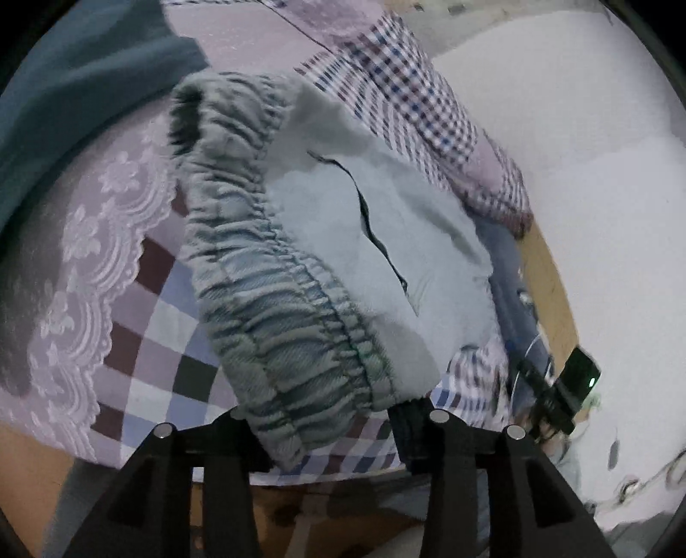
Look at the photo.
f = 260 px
**Question:** how far away is the surface at 444,393 from the camera in this shot
In centimetres, please.
**Answer:** 31.4

**Question:** What's the range from the camera to the surface at 332,469 in centimetres?
**Answer:** 19.4

**Question:** Estimate the distance between the camera and the surface at 255,354. In centimetres, please.
**Answer:** 7.2

**Question:** Estimate the extra distance from the camera to the surface at 520,268 compared with the surface at 477,446. In centimetres, please.
**Answer:** 100.2

**Question:** is the surface at 329,84 behind the surface at 215,260 depth-wise
(yes/no)
**Answer:** yes

